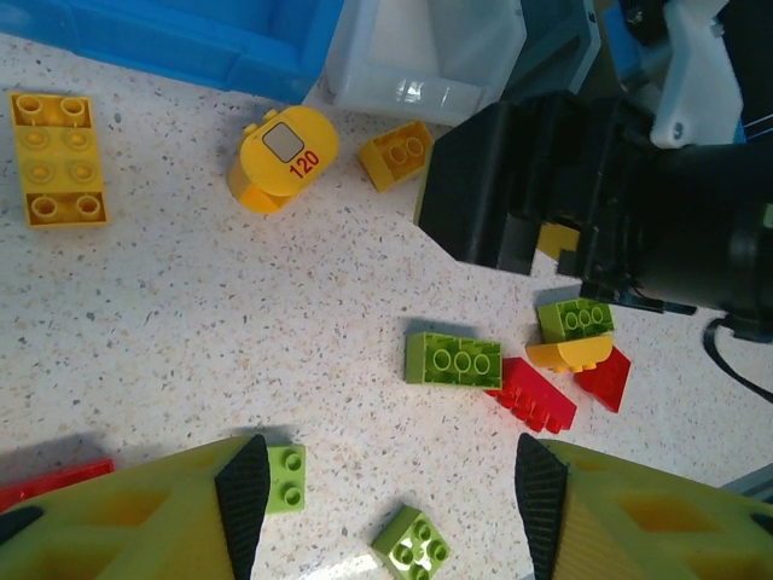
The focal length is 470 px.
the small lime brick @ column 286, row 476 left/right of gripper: left
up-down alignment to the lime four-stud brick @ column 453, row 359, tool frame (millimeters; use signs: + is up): -102
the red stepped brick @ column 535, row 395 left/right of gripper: right
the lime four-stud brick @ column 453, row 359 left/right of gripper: right
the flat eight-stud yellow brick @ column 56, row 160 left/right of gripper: left
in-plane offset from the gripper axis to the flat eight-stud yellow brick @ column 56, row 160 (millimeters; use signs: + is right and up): [-154, 29]
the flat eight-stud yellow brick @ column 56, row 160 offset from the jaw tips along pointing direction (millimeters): 144
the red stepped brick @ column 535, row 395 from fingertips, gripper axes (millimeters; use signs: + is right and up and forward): [95, -133, 182]
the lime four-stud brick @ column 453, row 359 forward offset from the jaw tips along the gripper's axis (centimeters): 17.8
